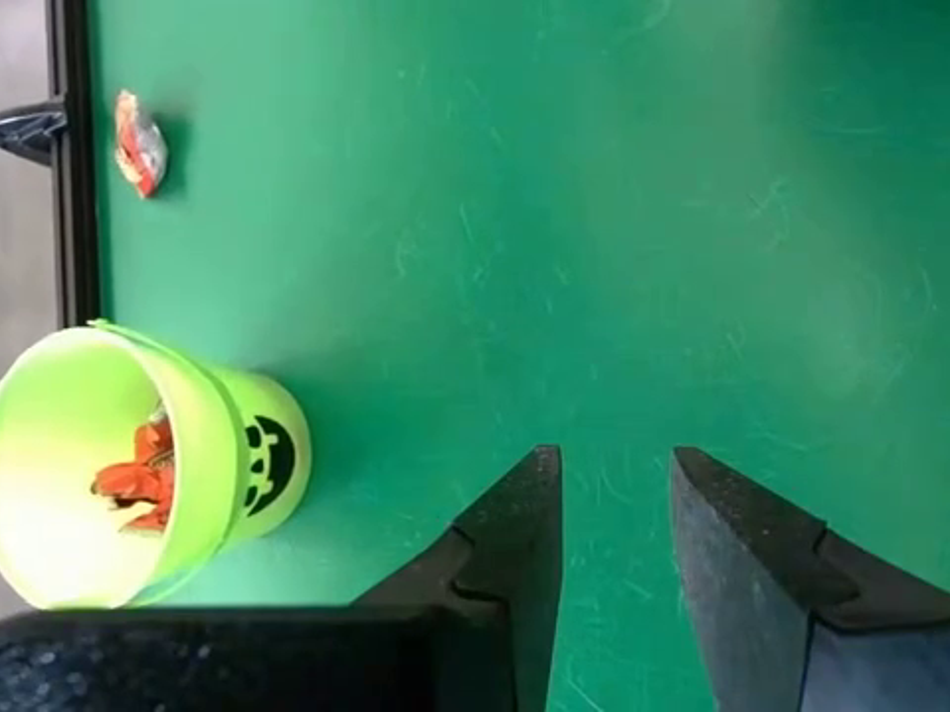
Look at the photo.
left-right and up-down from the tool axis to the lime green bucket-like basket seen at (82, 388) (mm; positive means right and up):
[-292, -86]
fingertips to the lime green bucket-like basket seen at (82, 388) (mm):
393
